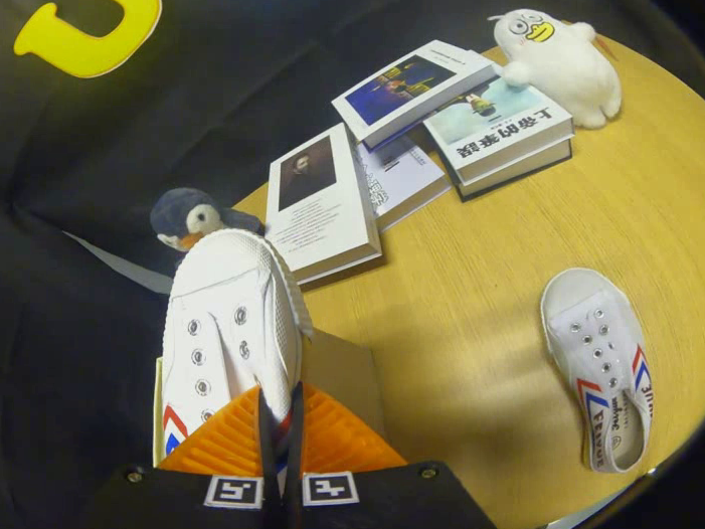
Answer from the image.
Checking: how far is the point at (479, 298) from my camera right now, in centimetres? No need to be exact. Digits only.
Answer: 34
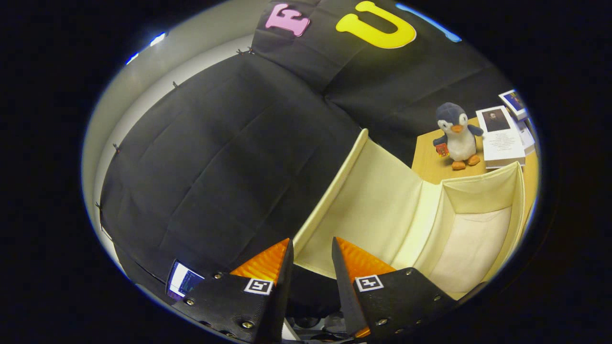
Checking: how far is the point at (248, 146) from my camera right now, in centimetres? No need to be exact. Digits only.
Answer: 63
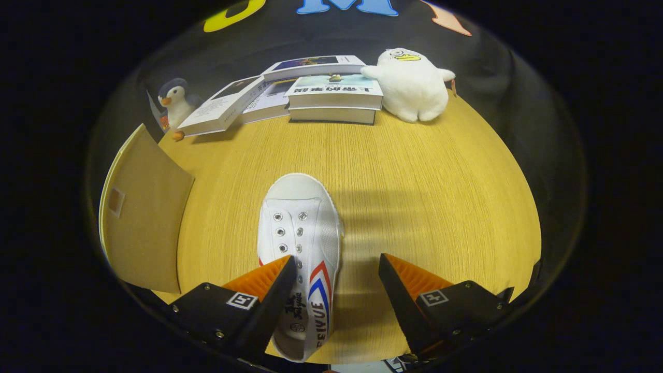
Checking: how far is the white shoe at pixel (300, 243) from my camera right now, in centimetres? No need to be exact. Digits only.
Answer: 15
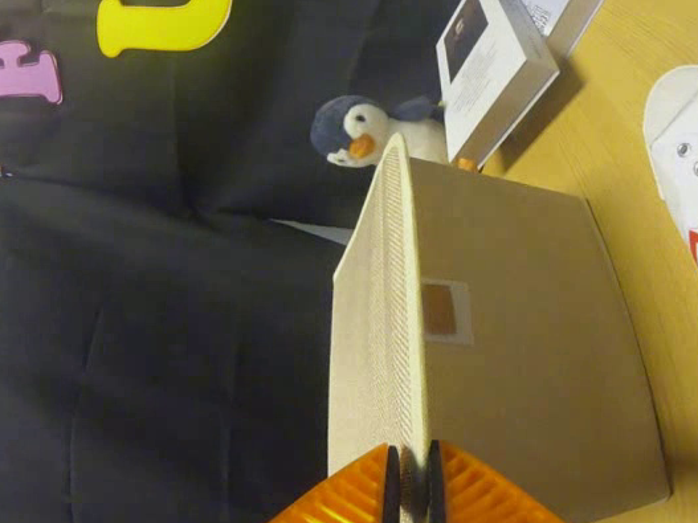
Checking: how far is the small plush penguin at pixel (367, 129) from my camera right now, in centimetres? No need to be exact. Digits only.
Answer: 51
